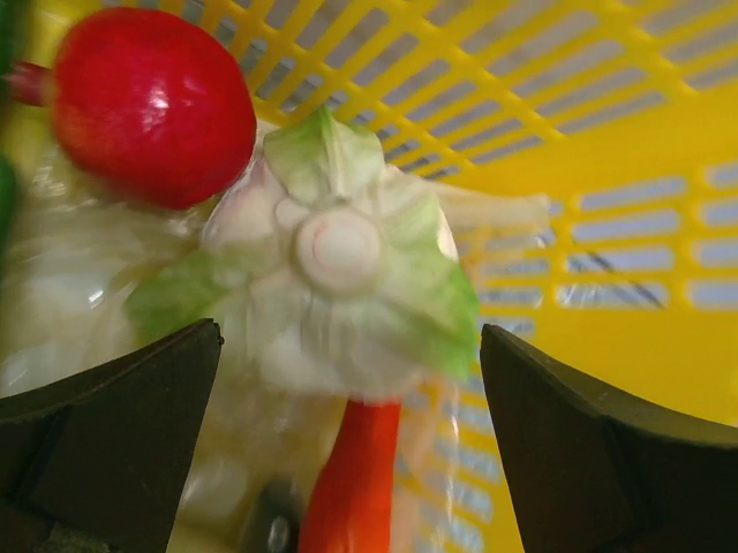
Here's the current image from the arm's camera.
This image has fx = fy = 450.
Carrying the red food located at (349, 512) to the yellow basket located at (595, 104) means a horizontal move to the right in the frame.
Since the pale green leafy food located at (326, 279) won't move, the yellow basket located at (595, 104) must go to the left in the image to meet it.
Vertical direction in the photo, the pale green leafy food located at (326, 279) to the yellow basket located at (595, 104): up.
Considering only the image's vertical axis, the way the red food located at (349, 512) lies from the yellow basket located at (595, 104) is down.
